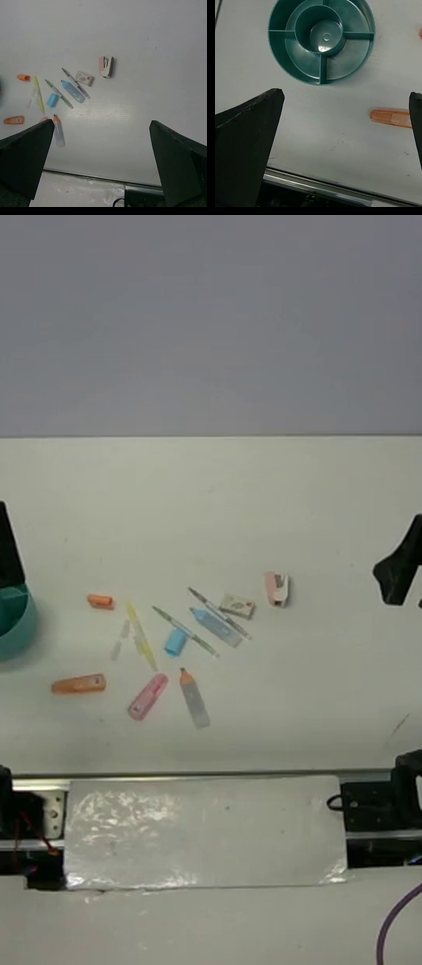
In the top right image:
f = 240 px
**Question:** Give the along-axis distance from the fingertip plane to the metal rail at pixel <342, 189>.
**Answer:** 0.7in forward.

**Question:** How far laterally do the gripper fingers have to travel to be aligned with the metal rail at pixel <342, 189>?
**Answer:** About 0.6in left, I think.

